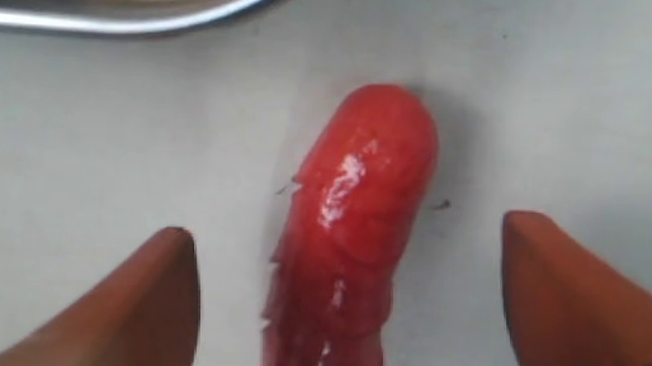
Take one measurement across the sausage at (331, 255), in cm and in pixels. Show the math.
Physical size ≈ 2.5 cm
Endpoints: (279, 244), (394, 270)
Size in pixels = √((394 − 279)² + (270 − 244)²) = 118 px
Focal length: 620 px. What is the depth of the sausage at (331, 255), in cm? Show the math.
Distance from the camera = focal length × physical size ÷ size in pixels = 620 × 2.5 ÷ 118 = 13.1 cm
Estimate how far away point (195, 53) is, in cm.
14.4
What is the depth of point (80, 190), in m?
0.152
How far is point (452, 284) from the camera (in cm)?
15.8
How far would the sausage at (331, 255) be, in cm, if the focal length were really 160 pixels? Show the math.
Distance from the camera = focal length × physical size ÷ size in pixels = 160 × 2.5 ÷ 118 = 3.4 cm
